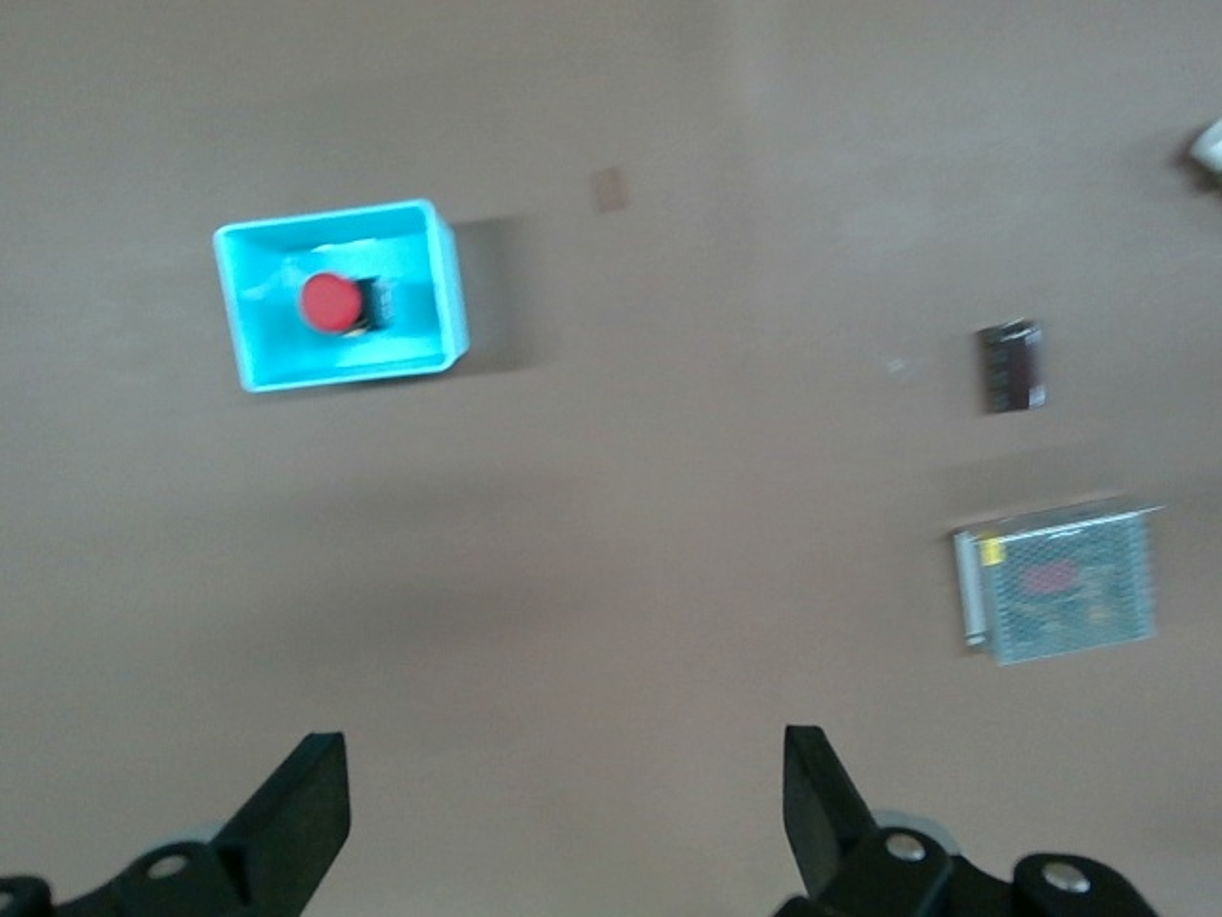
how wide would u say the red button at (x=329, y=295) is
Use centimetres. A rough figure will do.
Just about 4 centimetres.
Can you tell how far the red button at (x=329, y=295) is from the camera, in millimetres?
Roughly 475 millimetres from the viewpoint.
